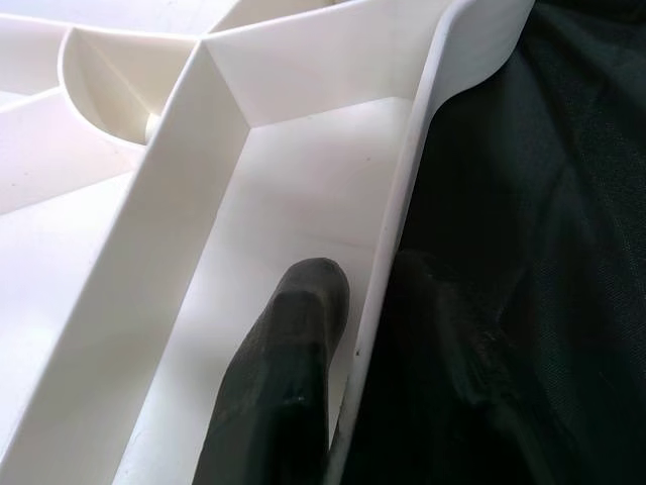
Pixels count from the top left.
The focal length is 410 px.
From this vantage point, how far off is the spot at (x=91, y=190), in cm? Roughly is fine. 15 cm
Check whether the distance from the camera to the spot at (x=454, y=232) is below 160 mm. Yes
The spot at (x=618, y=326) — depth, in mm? 102 mm
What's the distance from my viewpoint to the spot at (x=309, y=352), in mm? 61 mm
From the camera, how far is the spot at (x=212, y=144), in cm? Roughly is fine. 13 cm
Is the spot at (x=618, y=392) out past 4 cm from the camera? Yes
